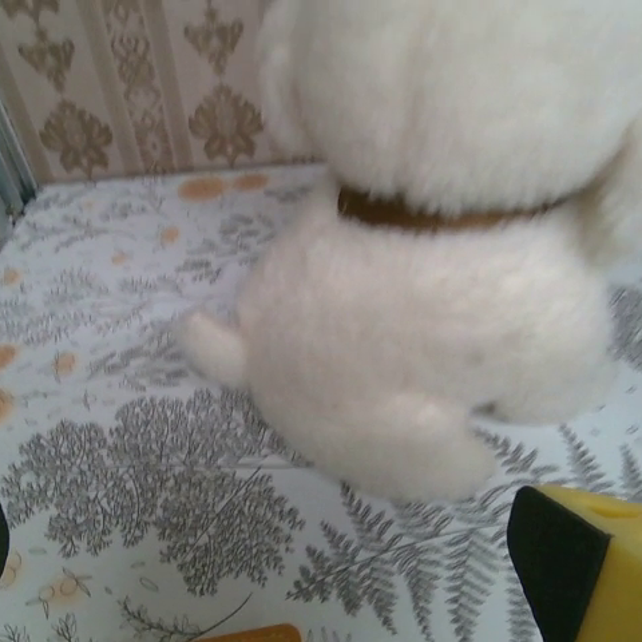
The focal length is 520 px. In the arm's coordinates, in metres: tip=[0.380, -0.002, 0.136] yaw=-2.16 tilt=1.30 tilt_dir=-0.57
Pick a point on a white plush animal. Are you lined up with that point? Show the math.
White plush animal: at (443, 296)
Spot straight below the gripper: below the image
Error right in the image ≈ 0.059 m
Error up in the image ≈ 0.081 m
Image right, in the arm's axes = (cos(yaw), sin(yaw)) = (cos(-2.16), sin(-2.16)) = (-0.556, -0.831)
Image up, in the arm's axes = (-sin(yaw), cos(yaw)) = (0.831, -0.556)
Move = error right × image right + error up × image up = 0.059 × (-0.556, -0.831) + 0.081 × (0.831, -0.556) = (0.035, -0.094) m
Target = tip + move = (0.380, -0.002) + (0.035, -0.094) = (0.415, -0.096) m
Length of the move = √(0.035² + (-0.094)²) = 0.100 m
Lined up (within 0.02 m)? 0.100 ≥ 0.02, so no
